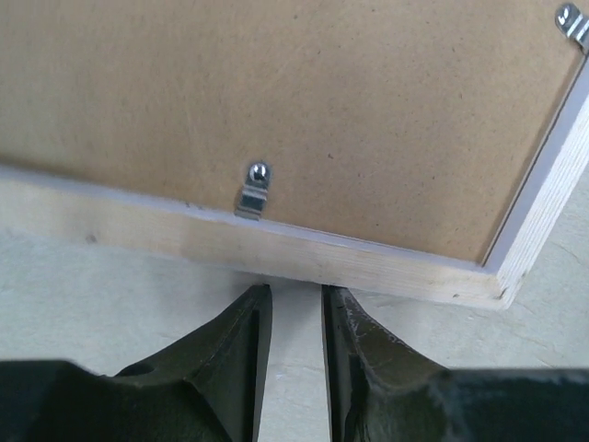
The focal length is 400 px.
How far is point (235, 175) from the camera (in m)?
0.129
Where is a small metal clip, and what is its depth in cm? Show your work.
Position in the image: (251, 203)
Endpoints: (247, 217), (264, 162)
Apparent size = √((264 - 247)² + (217 - 162)²) = 58 px
True size ≈ 2.0 cm
Depth = focal length × true size / apparent size = 400 × 2.0 / 58 = 13.8 cm
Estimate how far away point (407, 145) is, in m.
0.138
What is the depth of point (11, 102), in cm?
10.6
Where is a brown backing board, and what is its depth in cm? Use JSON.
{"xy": [389, 97], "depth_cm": 12.9}
